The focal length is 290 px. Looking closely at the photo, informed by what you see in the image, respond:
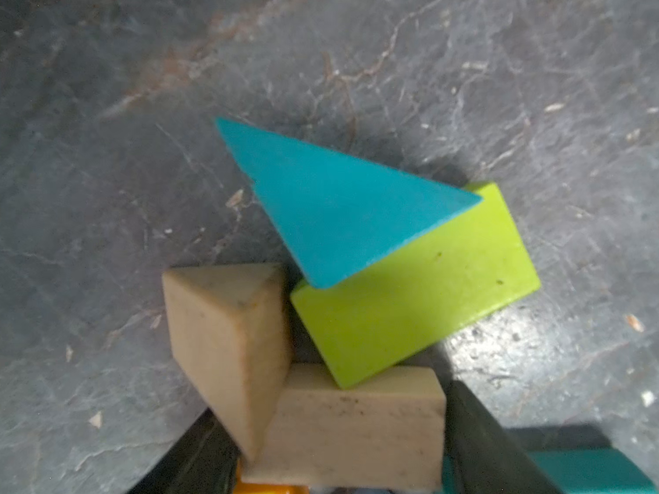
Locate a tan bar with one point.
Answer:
(354, 434)

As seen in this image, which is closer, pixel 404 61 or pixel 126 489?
pixel 404 61

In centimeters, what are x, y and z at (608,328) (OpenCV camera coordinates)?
(8.8, 2.4, 8.9)

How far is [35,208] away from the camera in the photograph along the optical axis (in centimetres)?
9.6

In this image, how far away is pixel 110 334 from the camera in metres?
0.101

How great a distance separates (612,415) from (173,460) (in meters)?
0.129

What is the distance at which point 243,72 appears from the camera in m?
0.085

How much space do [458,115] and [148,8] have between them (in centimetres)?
9.3

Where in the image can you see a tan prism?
(227, 338)

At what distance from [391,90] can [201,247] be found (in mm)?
73

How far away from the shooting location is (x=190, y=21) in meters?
0.084

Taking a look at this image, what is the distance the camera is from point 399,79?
0.269 ft

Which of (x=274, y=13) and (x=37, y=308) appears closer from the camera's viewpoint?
(x=274, y=13)

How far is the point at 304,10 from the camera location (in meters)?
0.081

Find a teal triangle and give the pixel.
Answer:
[336,201]

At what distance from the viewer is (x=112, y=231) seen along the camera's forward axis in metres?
0.096

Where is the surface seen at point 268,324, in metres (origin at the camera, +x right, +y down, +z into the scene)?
(-0.016, 0.019, 0.078)

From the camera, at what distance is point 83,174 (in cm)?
9.3

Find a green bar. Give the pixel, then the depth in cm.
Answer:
[418, 297], 7.6 cm

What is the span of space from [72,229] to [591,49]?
0.532 feet
